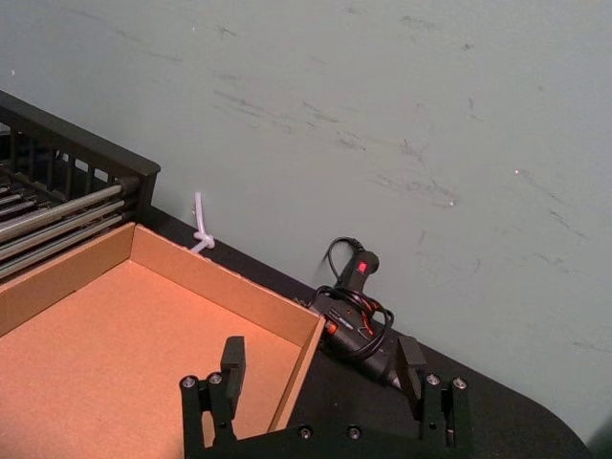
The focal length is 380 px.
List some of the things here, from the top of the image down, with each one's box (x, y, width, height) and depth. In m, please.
1. black rack with metal rods: [0, 91, 160, 191], 0.394 m
2. white plastic zip tie: [190, 191, 25, 61], 0.421 m
3. cardboard box: [0, 224, 323, 235], 0.273 m

